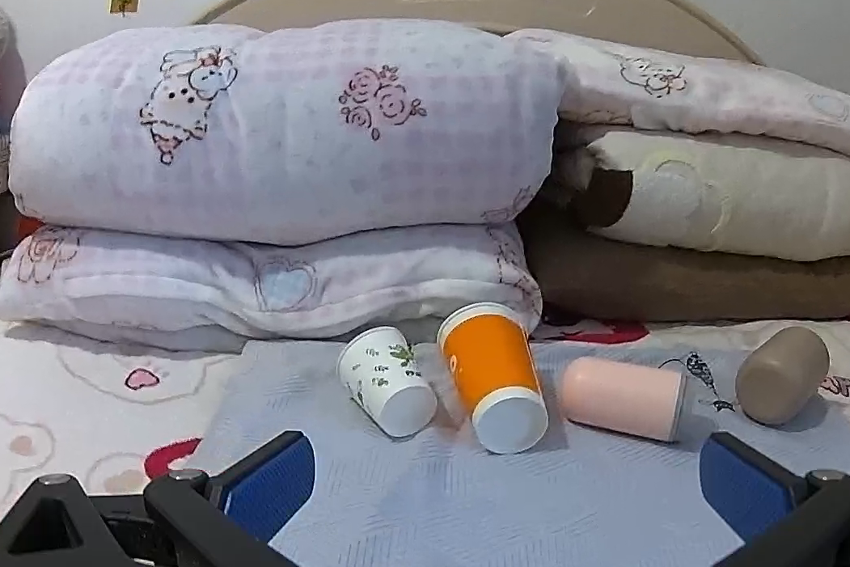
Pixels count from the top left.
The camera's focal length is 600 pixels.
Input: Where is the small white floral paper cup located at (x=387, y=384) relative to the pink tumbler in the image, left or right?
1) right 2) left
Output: 2)
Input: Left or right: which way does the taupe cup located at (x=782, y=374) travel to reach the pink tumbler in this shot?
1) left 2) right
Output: 1)
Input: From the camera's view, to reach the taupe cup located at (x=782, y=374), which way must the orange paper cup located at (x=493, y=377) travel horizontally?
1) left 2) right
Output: 2)
